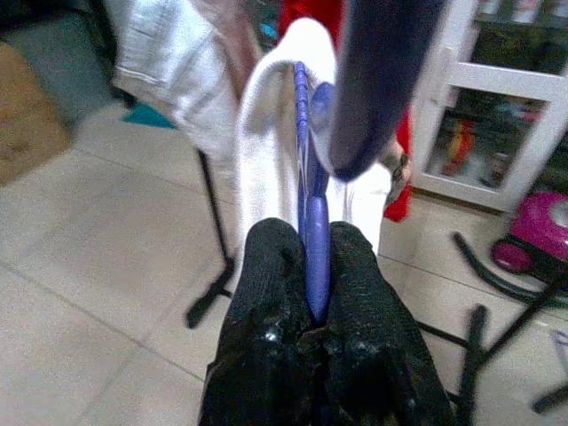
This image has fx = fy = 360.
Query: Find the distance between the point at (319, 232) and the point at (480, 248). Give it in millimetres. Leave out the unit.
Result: 1217
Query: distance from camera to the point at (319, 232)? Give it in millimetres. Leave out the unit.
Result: 76
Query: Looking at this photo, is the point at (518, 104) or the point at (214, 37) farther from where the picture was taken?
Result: point at (518, 104)
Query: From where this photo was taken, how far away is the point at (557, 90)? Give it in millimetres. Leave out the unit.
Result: 889
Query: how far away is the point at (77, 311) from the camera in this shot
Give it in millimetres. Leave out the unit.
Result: 990
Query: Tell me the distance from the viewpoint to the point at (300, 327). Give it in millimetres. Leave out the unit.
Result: 65
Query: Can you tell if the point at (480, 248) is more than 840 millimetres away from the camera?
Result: Yep.
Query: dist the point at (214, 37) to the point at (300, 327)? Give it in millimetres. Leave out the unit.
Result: 388
